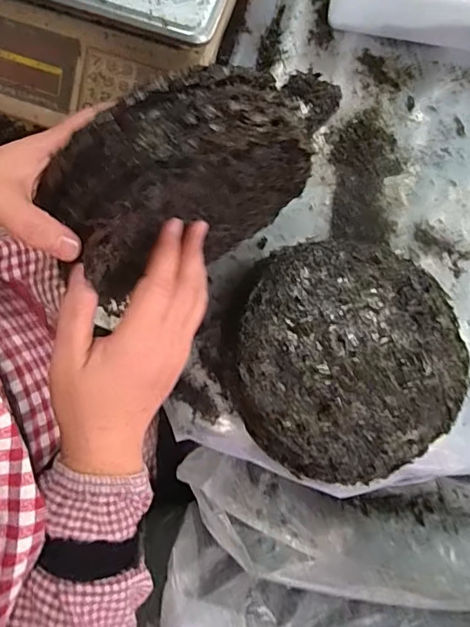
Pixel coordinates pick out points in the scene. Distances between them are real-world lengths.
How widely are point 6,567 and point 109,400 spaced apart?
0.326 feet

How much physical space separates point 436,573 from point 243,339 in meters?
0.373

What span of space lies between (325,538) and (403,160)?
17.24 inches

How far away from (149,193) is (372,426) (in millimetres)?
309

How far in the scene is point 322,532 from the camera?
0.636 meters

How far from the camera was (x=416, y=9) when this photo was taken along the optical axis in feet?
1.598

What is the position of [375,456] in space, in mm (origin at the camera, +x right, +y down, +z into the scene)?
(116, 108, 469)

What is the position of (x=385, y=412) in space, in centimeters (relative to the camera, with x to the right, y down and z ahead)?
(12.8, 7.4, 47.1)

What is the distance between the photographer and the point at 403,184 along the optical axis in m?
0.556

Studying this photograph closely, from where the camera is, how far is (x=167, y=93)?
28.1cm

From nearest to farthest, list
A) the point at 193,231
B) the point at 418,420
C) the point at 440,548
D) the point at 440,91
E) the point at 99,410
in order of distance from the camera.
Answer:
the point at 99,410 < the point at 193,231 < the point at 418,420 < the point at 440,91 < the point at 440,548

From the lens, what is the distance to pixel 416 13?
496 mm

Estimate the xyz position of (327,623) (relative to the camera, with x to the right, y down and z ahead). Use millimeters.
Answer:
(87, 290, 591)

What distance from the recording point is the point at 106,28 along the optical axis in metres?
0.433

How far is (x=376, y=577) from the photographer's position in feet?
1.995

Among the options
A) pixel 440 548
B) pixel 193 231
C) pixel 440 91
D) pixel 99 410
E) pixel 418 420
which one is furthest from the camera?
pixel 440 548

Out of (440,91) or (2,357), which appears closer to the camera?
(2,357)

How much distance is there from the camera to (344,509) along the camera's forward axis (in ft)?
2.182

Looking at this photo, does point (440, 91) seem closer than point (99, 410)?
No

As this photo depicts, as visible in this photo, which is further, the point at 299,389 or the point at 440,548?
the point at 440,548

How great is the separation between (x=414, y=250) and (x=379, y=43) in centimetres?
26.3

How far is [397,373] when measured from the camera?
47.2 centimetres

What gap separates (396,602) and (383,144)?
483 millimetres
